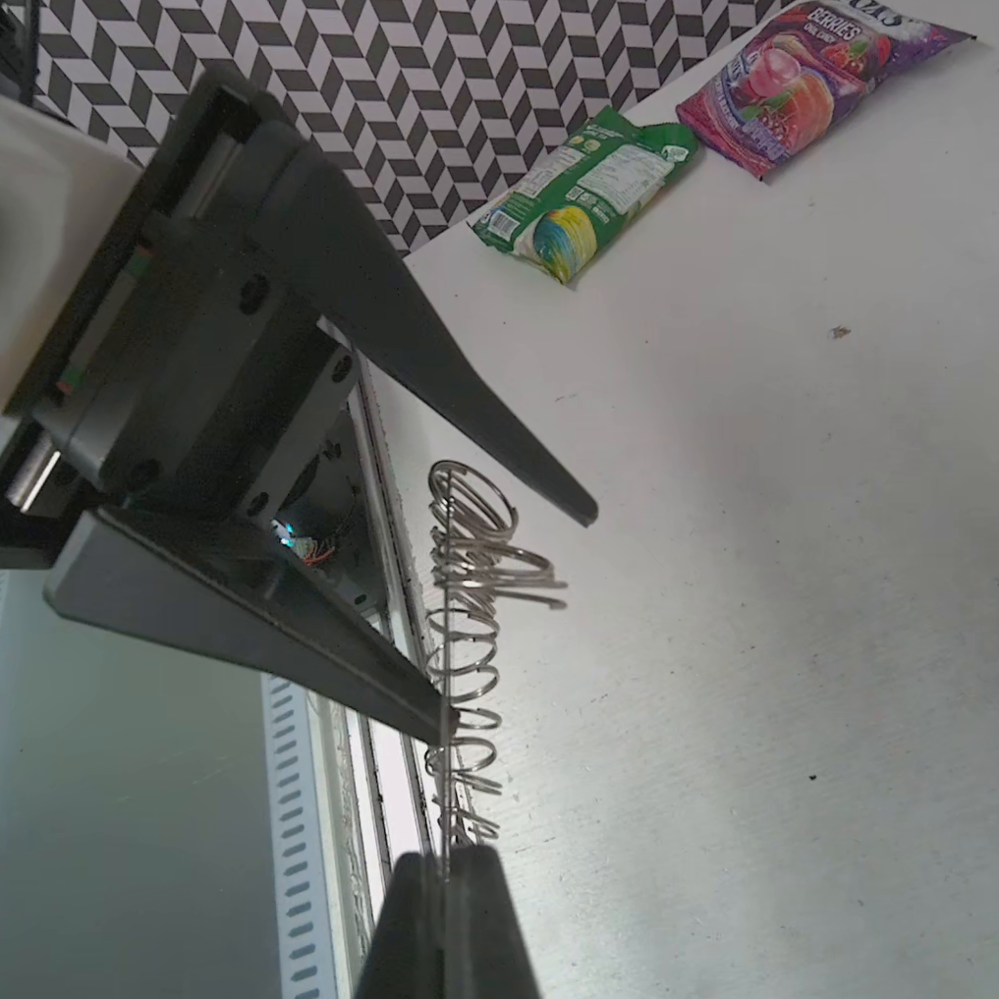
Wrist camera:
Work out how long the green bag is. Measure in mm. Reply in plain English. The longest measurement of the green bag is around 157 millimetres.
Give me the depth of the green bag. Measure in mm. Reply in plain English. The green bag sits 536 millimetres from the camera.
